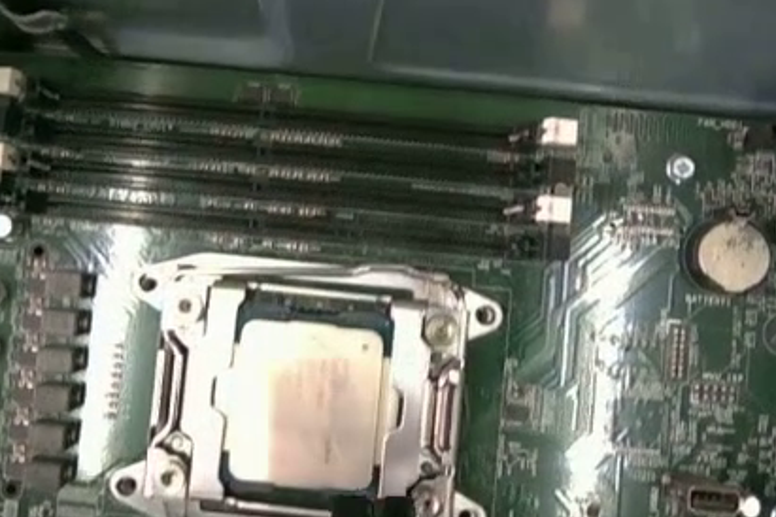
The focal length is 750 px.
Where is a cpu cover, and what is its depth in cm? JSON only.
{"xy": [303, 285], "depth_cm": 20.4}
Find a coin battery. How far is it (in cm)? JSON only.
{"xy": [729, 253], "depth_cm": 20.4}
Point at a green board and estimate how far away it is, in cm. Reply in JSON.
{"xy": [633, 402], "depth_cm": 20.7}
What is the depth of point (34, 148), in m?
0.204
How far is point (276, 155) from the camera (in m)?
0.209
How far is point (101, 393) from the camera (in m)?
0.206
